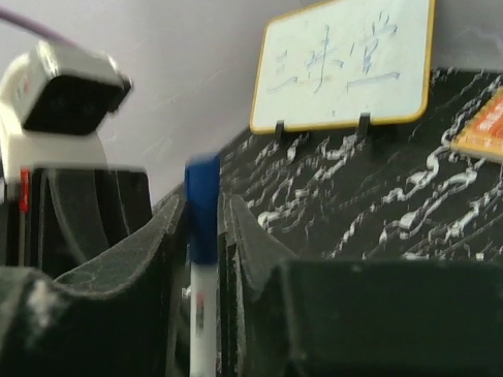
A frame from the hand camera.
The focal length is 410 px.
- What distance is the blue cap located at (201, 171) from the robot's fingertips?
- About 0.012 m.
